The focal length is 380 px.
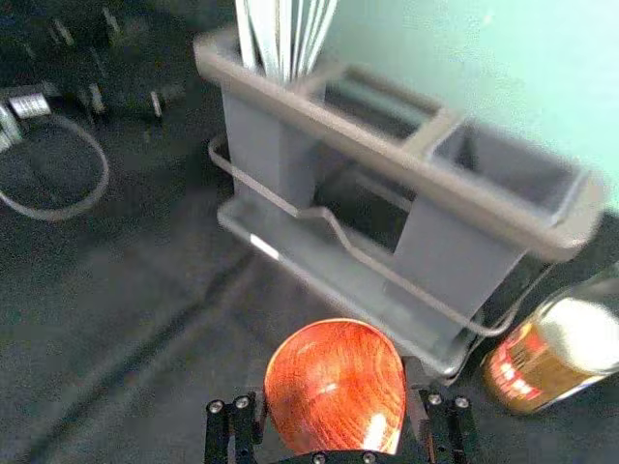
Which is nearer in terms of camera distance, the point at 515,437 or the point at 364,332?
the point at 364,332

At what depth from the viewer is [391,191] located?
39.4 cm

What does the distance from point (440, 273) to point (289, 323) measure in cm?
12.5

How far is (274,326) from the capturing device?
28.9cm

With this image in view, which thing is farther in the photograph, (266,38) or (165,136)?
(165,136)

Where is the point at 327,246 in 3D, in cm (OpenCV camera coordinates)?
(1.6, 1.2, 33.0)

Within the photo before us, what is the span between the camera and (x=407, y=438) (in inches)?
9.69

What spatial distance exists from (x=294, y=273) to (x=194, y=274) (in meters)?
0.082

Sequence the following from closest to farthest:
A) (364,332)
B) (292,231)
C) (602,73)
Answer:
(364,332) < (292,231) < (602,73)

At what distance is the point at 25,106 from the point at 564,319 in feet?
1.241

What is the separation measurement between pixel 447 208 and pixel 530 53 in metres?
0.591

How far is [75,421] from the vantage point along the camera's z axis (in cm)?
24.3

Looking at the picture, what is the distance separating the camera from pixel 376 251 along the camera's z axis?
0.328 metres

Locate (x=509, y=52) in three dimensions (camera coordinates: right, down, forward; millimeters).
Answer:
(335, -302, 631)

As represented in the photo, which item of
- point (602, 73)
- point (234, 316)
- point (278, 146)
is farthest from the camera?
point (602, 73)

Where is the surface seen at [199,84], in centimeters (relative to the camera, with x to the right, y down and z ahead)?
(-14.3, -19.5, 49.8)

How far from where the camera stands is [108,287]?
0.301 metres

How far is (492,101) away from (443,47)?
0.134 meters

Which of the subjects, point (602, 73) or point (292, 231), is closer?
point (292, 231)

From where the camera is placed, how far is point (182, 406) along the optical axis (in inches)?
9.95

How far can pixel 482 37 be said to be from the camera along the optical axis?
641 millimetres

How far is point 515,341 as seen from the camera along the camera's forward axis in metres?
0.227

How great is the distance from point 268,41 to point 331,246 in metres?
0.172
